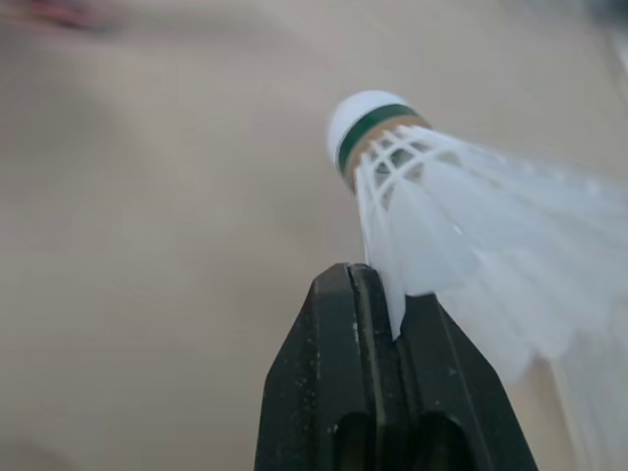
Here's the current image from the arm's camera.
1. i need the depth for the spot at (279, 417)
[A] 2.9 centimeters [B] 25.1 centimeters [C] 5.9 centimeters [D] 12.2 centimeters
C
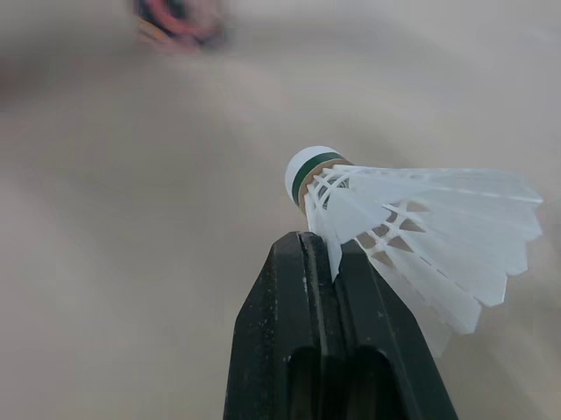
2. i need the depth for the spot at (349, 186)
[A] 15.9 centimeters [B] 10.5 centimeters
B
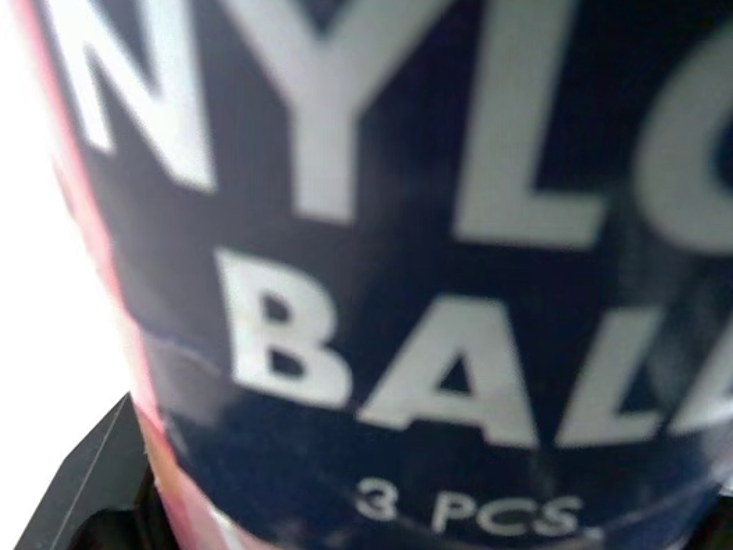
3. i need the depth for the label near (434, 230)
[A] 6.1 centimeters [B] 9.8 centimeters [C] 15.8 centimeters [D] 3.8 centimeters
D
